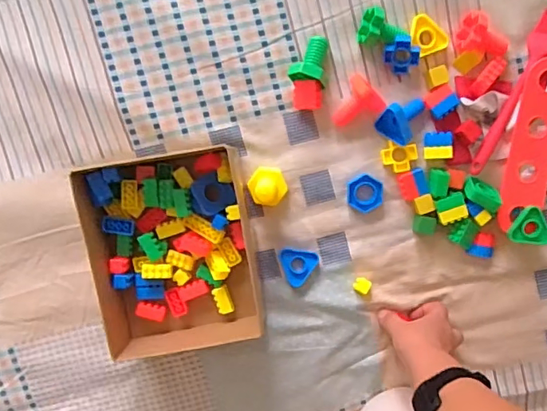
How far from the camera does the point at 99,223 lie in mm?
581

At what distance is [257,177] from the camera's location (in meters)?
0.598

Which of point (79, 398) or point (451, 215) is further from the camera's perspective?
point (79, 398)

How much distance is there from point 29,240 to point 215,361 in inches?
10.54

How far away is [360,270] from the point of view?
2.016 ft

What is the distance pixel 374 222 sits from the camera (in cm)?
61.0

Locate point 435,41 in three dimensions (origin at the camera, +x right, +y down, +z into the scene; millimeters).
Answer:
(188, -187, 586)

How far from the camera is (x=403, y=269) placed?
616 mm

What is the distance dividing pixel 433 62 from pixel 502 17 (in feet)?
0.297

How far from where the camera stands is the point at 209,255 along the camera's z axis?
1.943 feet

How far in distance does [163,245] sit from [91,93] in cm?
19.0

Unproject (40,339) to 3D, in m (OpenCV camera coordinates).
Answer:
(-0.285, 0.166, 0.645)

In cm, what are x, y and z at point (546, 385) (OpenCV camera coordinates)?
(35.1, 23.1, 62.4)

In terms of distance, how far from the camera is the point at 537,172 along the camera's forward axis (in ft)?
1.895

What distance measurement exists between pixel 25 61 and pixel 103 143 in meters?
0.121

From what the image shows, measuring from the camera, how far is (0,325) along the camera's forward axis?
2.110 feet

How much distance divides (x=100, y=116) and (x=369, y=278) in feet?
1.207

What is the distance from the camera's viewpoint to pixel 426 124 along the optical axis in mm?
595

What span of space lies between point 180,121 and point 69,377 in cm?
34.6
